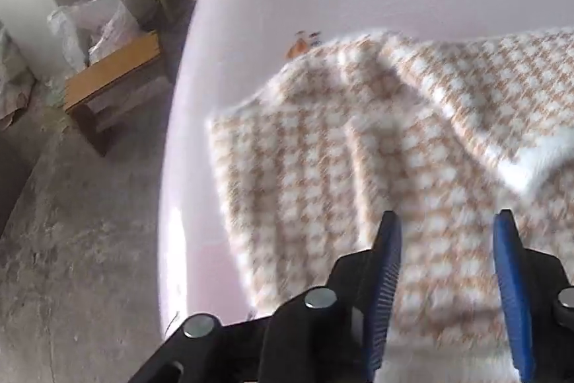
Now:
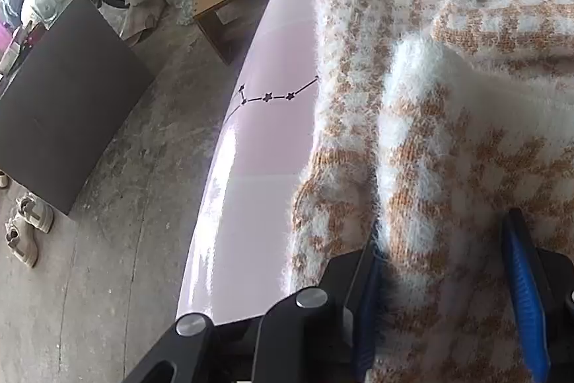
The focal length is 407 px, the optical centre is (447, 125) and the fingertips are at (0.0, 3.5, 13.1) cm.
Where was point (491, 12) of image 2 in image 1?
[407, 286]
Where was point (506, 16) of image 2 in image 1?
[422, 293]
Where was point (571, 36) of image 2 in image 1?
[478, 304]
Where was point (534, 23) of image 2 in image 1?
[447, 297]
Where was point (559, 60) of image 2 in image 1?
[469, 316]
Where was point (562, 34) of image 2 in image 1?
[471, 304]
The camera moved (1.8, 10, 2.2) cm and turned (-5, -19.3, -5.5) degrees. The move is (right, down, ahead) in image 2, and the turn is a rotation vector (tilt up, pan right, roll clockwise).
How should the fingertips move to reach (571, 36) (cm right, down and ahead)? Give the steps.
Same point in image 1: (478, 304)
Lens distortion: too large to triangulate
Estimated depth: about 13.8 cm
Right of the camera: about 4.4 cm
Down from the camera: about -3.2 cm
Offset = (right, down, depth) - fingertips = (4.4, -3.2, 13.8) - (0.0, 3.5, 13.1) = (4.4, -6.7, 0.7) cm
Would the fingertips close on that exact spot? no
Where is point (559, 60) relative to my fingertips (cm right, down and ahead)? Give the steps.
Same point in image 1: (469, 316)
Lens distortion: too large to triangulate
Estimated depth: about 14.4 cm
Right of the camera: about 4.1 cm
Down from the camera: about -2.4 cm
Offset = (right, down, depth) - fingertips = (4.1, -2.4, 14.4) - (0.0, 3.5, 13.1) = (4.1, -5.9, 1.3) cm
Would the fingertips close on that exact spot? no
